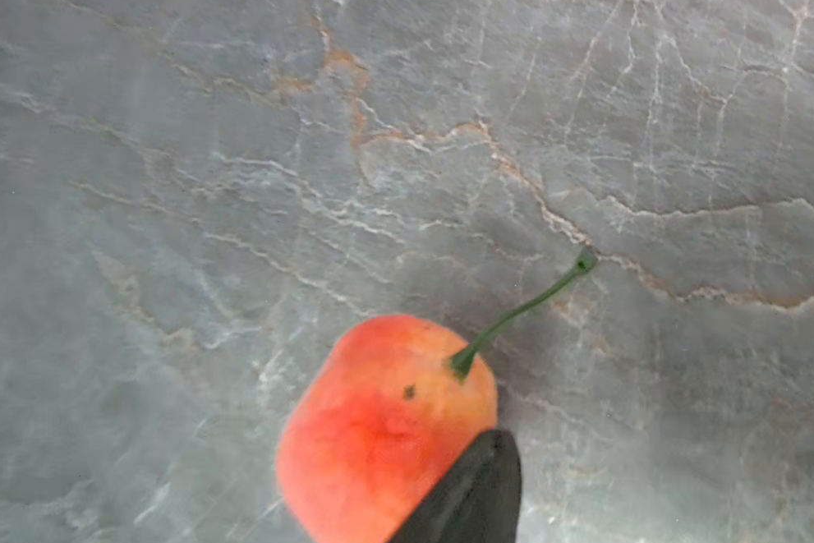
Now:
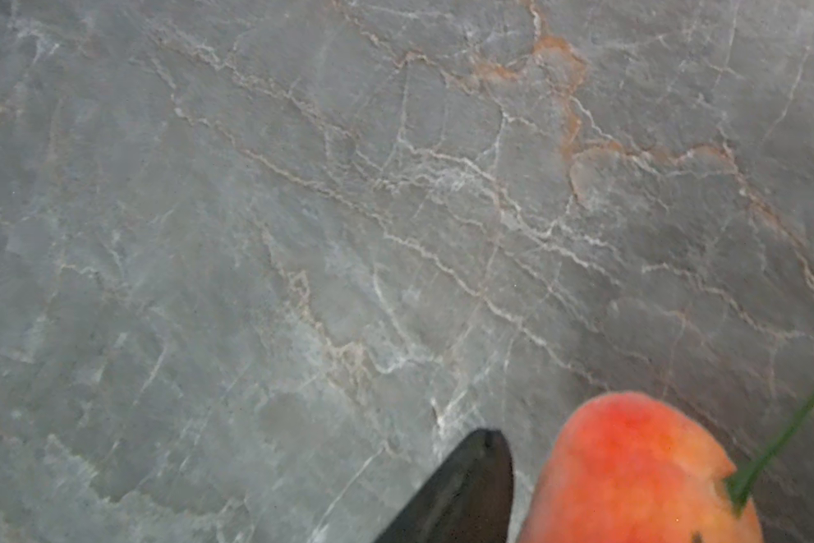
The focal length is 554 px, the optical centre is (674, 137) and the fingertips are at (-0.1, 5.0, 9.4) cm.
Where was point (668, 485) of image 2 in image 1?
[394, 360]
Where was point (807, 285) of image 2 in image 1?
[544, 219]
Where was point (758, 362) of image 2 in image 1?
[510, 283]
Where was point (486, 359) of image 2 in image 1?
[298, 320]
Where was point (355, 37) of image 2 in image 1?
[167, 70]
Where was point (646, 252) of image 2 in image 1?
[423, 214]
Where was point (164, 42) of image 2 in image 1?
out of view
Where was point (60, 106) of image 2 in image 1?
out of view
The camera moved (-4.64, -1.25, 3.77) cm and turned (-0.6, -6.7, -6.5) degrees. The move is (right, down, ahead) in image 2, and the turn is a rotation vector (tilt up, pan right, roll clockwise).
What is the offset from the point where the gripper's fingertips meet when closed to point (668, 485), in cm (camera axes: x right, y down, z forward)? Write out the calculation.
Same point in image 1: (394, 360)
Lens distortion: small
Corrected for the turn = (394, 360) rotated by (0.6, 6.7, 6.5) degrees = (451, 314)
Parallax in x = 451 - 668 = -217 px
Pixels from centre = 451 - 674 = -223 px
Depth = (focal length × move right - pixels from centre × move ahead) / parallax = (554 × (-4.64) - (-223) × 3.77) / (-217) = (-2570.56 - (-840.71)) / (-217) = -1729.85 / (-217) = 8.0 cm
Right of the camera ≈ -0.1 cm
Down from the camera ≈ 4.7 cm
From the fingertips = (right, down, depth) - fingertips = (-0.1, 4.7, 8.0) - (-0.1, 5.0, 9.4) = (0.0, -0.3, -1.4) cm
Between the fingers? yes
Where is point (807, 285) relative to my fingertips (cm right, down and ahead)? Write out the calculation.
Same point in image 1: (544, 219)
Lens distortion: small
Corrected for the turn = (544, 219) rotated by (0.6, 6.7, 6.5) degrees = (603, 200)
Parallax in x = 603 - 807 = -204 px
Pixels from centre = 603 - 674 = -71 px
Depth = (focal length × move right - pixels from centre × move ahead) / parallax = (554 × (-4.64) - (-71) × 3.77) / (-204) = (-2570.56 - (-267.67)) / (-204) = -2302.89 / (-204) = 11.3 cm
Right of the camera ≈ 2.7 cm
Down from the camera ≈ 2.8 cm
From the fingertips = (right, down, depth) - fingertips = (2.7, 2.8, 11.3) - (-0.1, 5.0, 9.4) = (2.8, -2.2, 1.9) cm
Between the fingers? no
